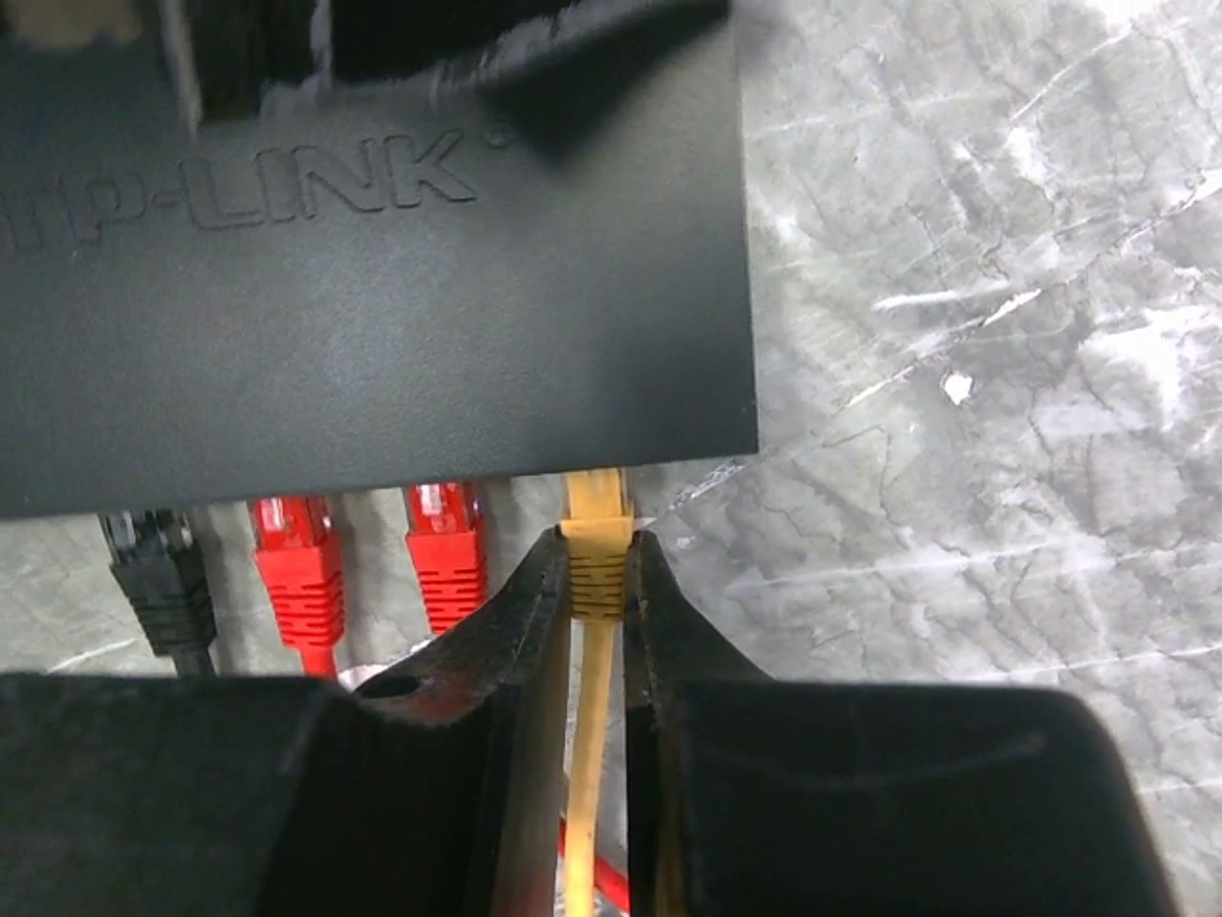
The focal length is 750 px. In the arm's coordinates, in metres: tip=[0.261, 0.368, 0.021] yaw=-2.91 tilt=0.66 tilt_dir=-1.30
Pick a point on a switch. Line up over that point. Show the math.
Switch: pixel (363, 287)
Going straight down, the gripper lands at: (600, 539)
Error right in the picture ~ -0.034 m
Error up in the picture ~ 0.051 m
Picture right, in the arm's axes = (cos(yaw), sin(yaw)) = (cos(-2.91), sin(-2.91)) = (-0.973, -0.230)
Picture up, in the arm's axes = (-sin(yaw), cos(yaw)) = (0.230, -0.973)
Move = error right * picture right + error up * picture up = -0.034 * (-0.973, -0.230) + 0.051 * (0.230, -0.973) = (0.045, -0.042) m
Target = tip + move = (0.261, 0.368) + (0.045, -0.042) = (0.306, 0.326) m
Distance to move = sqrt(0.045**2 + (-0.042)**2) = 0.062 m
Lined up already (within 0.02 m)? 0.062 >= 0.02, so no
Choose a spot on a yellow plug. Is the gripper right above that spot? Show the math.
Yellow plug: pixel (598, 512)
Going straight down, the gripper lands at: (600, 539)
Error right in the picture ~ 0.000 m
Error up in the picture ~ 0.010 m
Picture right, in the arm's axes = (cos(yaw), sin(yaw)) = (cos(-2.91), sin(-2.91)) = (-0.973, -0.230)
Picture up, in the arm's axes = (-sin(yaw), cos(yaw)) = (0.230, -0.973)
Move = error right * picture right + error up * picture up = 0.000 * (-0.973, -0.230) + 0.010 * (0.230, -0.973) = (0.002, -0.010) m
Target = tip + move = (0.261, 0.368) + (0.002, -0.010) = (0.263, 0.358) m
Distance to move = sqrt(0.002**2 + (-0.010)**2) = 0.010 m
Lined up (within 0.02 m)? 0.010 < 0.02, so yes
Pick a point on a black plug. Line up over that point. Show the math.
Black plug: pixel (163, 564)
Going straight down, the gripper lands at: (600, 539)
Error right in the picture ~ -0.083 m
Error up in the picture ~ -0.001 m
Picture right, in the arm's axes = (cos(yaw), sin(yaw)) = (cos(-2.91), sin(-2.91)) = (-0.973, -0.230)
Picture up, in the arm's axes = (-sin(yaw), cos(yaw)) = (0.230, -0.973)
Move = error right * picture right + error up * picture up = -0.083 * (-0.973, -0.230) + (-0.001) * (0.230, -0.973) = (0.081, 0.020) m
Target = tip + move = (0.261, 0.368) + (0.081, 0.020) = (0.342, 0.388) m
Distance to move = sqrt(0.081**2 + 0.020**2) = 0.083 m
Lined up already (within 0.02 m)? 0.083 >= 0.02, so no
